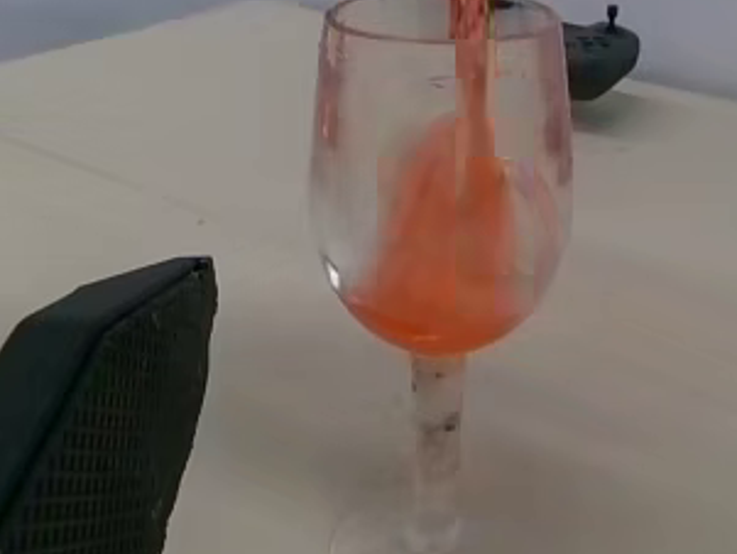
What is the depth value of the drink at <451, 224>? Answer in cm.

Somewhere near 24.3 centimetres.

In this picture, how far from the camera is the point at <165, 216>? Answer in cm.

I'd estimate 53.1 centimetres.

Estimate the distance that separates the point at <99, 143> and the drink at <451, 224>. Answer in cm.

Approximately 43.9 centimetres.

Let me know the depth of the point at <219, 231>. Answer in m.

I'd estimate 0.514 metres.

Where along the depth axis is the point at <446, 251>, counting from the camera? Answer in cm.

It's 24.6 centimetres away.

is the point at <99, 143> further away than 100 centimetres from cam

Nope

